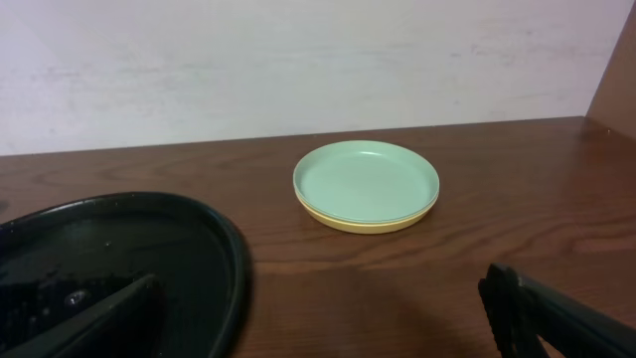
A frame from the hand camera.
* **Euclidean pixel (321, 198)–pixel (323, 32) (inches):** 11.4
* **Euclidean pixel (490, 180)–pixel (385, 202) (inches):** 6.5
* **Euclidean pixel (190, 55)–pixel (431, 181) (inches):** 17.0
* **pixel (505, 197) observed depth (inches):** 16.3
